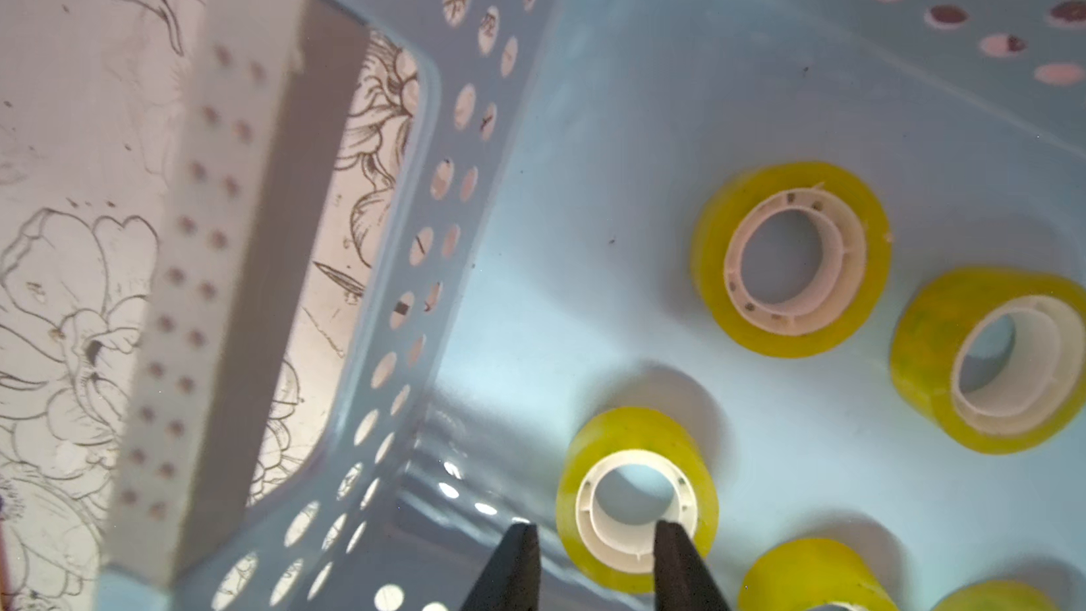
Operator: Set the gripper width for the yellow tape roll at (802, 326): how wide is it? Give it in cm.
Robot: 5.1
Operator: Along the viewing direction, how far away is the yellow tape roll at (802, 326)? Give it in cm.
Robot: 12.3
